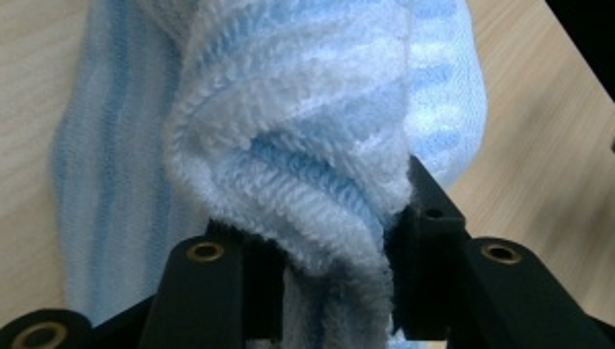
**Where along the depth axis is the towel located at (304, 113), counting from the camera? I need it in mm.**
75 mm.

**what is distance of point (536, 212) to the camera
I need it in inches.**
11 in.

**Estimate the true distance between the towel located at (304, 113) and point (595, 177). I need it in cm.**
31 cm.

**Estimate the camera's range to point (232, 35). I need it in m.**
0.08 m.

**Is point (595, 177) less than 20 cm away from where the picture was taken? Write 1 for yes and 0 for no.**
0

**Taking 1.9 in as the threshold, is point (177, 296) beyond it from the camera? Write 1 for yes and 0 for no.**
1

